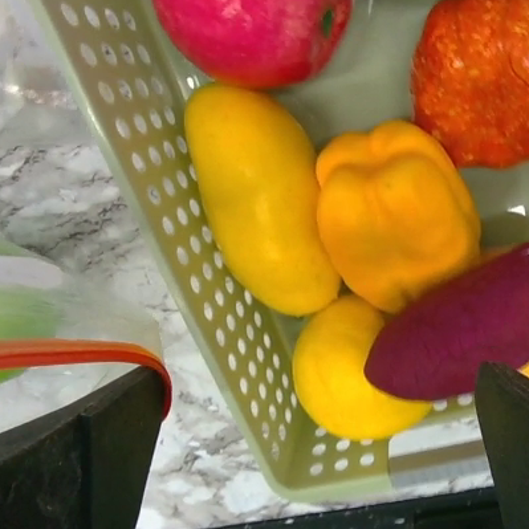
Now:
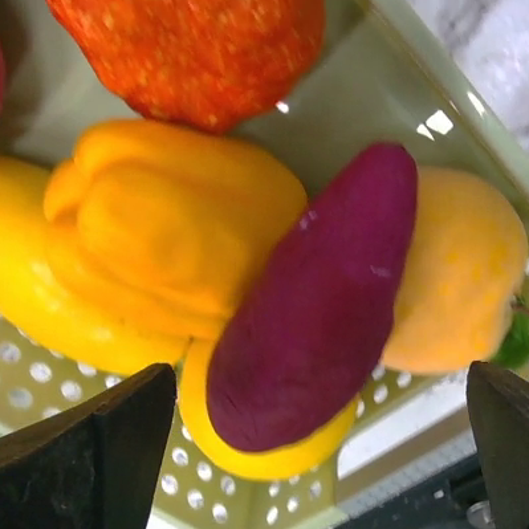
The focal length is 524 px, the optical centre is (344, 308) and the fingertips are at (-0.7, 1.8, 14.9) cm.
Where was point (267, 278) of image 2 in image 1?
[496, 275]
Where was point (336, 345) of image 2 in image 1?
out of view
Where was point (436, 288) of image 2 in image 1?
out of view
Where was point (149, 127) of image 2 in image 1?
[436, 142]
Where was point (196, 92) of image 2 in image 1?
[478, 136]
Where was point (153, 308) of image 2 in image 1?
[371, 259]
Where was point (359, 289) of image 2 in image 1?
out of view
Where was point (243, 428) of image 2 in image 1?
[419, 370]
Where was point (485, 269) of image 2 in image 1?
out of view
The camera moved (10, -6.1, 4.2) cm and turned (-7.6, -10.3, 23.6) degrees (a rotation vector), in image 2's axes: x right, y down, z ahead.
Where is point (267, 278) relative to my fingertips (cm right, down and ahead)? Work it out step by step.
Match in image 1: (496, 275)
Lens distortion: small
With the camera's turn undone = (496, 275) rotated by (7.6, 10.3, -23.6) degrees = (564, 117)
Disparity in x = 564 − 267 = 297 px
Pixels from centre = 564 − 344 = 220 px
Depth = (focal length × move right − pixels from centre × move ahead) / disparity = (524 × 10 − 220 × 4.2) / 297 = (5240 − 924) / 297 = 4316 / 297 = 14.5 cm
Right of the camera = (x − centre x) × depth / focal length = (267 − 344) × 14.5 / 524 = -2.1 cm
Down from the camera = (y − centre y) × depth / focal length = (278 − 308) × 14.5 / 524 = -0.8 cm
From the fingertips = (right, down, depth) − fingertips = (-2.1, -0.8, 14.5) − (-0.7, 1.8, 14.9) = (-1.4, -2.6, -0.4) cm
Is that point where the fingertips would close? no
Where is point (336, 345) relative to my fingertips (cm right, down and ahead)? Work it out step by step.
Match in image 1: out of view, so can't triangulate
Estimated depth ≈ 13.9 cm
Right of the camera = (x − centre x) × depth / focal length = (336 − 344) × 13.9 / 524 = -0.2 cm
Down from the camera = (y − centre y) × depth / focal length = (345 − 308) × 13.9 / 524 = 1.0 cm
From the fingertips = (right, down, depth) − fingertips = (-0.2, 1.0, 13.9) − (-0.7, 1.8, 14.9) = (0.5, -0.8, -1.0) cm
Is that point where the fingertips would close? maybe
